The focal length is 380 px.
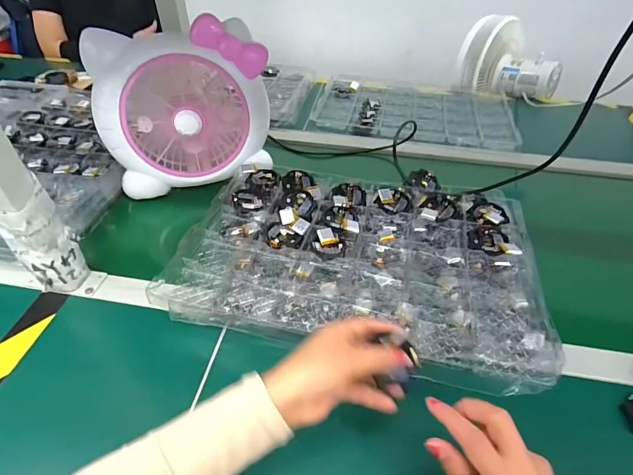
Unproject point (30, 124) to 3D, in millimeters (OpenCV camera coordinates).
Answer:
(-554, -219, 735)

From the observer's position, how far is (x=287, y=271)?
0.49 metres

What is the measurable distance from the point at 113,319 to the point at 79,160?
310 millimetres

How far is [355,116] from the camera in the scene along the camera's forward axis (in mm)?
875

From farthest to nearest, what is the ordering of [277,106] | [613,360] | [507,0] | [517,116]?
1. [507,0]
2. [517,116]
3. [277,106]
4. [613,360]

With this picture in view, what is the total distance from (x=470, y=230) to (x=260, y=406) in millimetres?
375

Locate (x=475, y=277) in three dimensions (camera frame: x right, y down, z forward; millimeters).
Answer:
(203, 51, 483)

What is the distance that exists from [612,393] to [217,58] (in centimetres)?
65.3

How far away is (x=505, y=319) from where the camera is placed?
1.388ft

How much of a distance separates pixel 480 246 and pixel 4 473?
0.62 m

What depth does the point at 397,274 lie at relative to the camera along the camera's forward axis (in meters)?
0.50

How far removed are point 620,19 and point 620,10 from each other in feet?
0.07

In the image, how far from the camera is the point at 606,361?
0.44 m

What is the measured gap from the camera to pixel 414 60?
182.4 cm

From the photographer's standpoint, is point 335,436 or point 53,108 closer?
point 335,436

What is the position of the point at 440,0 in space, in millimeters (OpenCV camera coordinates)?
(535, -1020, 1634)

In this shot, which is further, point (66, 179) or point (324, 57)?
point (324, 57)

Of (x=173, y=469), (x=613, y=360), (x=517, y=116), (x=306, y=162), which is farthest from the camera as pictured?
(x=517, y=116)

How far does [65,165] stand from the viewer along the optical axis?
0.64 metres

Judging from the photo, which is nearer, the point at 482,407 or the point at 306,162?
the point at 482,407

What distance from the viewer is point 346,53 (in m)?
2.06

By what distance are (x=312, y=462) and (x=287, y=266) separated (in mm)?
240

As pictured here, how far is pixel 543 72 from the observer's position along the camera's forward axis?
1.01m
